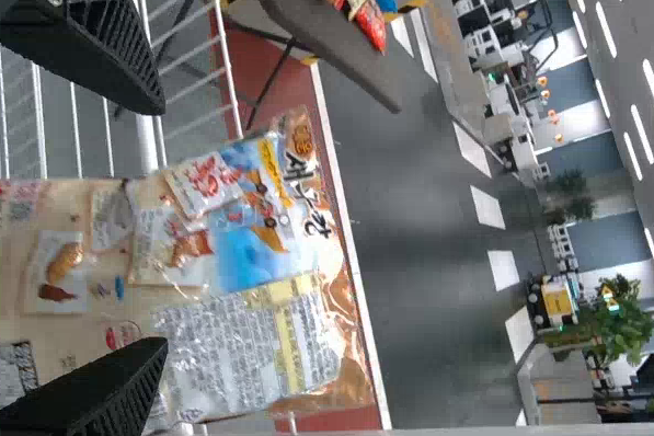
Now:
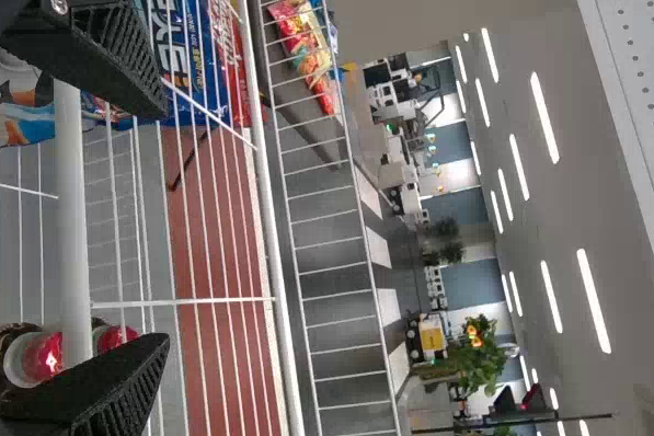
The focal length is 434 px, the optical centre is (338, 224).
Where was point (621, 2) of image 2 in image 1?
out of view
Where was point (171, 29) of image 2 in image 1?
out of view
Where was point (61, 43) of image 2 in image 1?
on the gripper
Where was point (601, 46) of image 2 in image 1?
out of view
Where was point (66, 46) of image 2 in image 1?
on the gripper
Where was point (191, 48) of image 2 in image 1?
out of view
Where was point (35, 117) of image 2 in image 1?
out of view
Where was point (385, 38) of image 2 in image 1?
out of view
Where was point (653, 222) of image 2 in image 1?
out of view
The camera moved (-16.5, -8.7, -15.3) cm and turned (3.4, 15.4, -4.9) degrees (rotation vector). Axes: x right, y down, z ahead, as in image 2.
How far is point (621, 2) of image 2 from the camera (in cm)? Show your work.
In image 1: out of view, so can't triangulate
Estimated depth ~ 39.6 cm
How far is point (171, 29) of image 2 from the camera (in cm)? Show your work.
In image 1: out of view, so can't triangulate
Estimated depth ~ 42.9 cm
